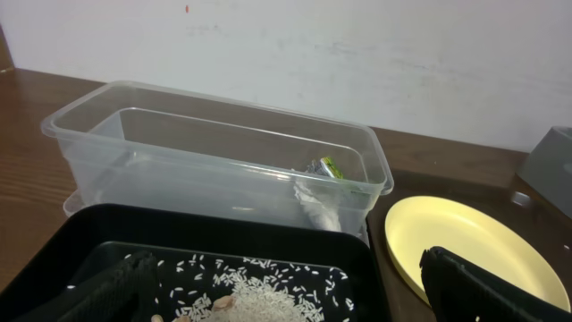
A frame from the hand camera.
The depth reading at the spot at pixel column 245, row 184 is 26.6cm.
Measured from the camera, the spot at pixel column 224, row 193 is 27.7cm away.
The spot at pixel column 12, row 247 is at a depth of 25.6cm.
